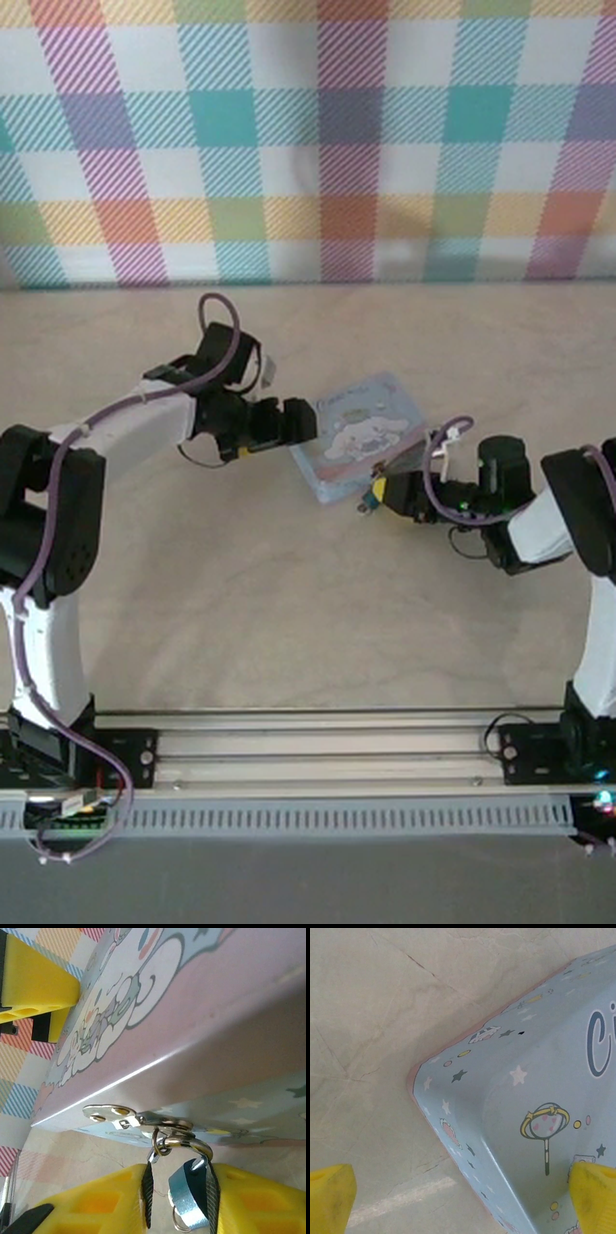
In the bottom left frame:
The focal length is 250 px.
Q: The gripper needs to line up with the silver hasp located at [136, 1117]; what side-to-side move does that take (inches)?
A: 0.5 inches to the left.
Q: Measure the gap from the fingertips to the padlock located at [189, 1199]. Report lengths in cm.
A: About 1.3 centimetres.
